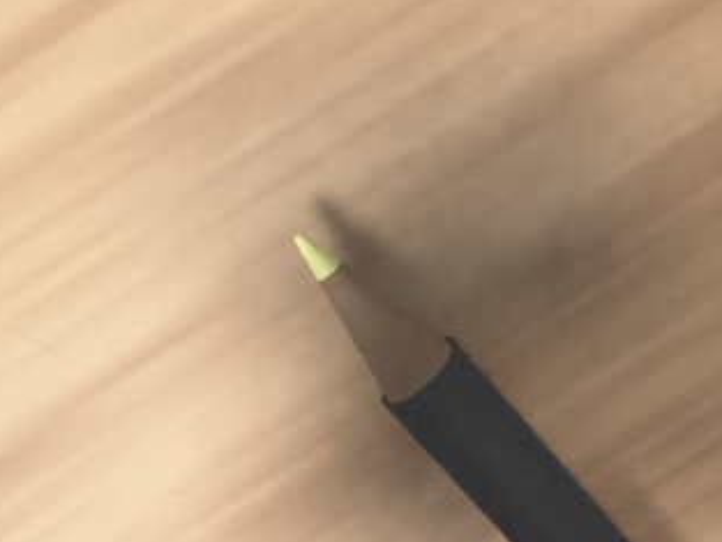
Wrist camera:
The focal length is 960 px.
Question: From the camera, how far is the marker at [515, 480]? (in cm)
Answer: Approximately 14.4 centimeters.

Question: Find the distance between point [663, 448] and the camera. (in cm)
Answer: I'd say 15.8 centimeters.

Question: Where along the depth axis is point [540, 490], counting from the camera? (in cm)
Answer: That's 14.5 centimeters.

Question: Say how far point [554, 520] is from the marker at [515, 480]. (in cm)
Answer: 0.9 centimeters or so.

Question: So how far is point [356, 197] from point [663, 448]? (in cm)
Answer: Around 6.7 centimeters, point to point.

Question: please estimate depth for point [356, 197]
(in cm)
Answer: Roughly 14.5 centimeters from the viewpoint.

Question: At what distance from the camera does point [554, 520] appear? (in cm)
Answer: It's roughly 14.6 centimeters from the lens.

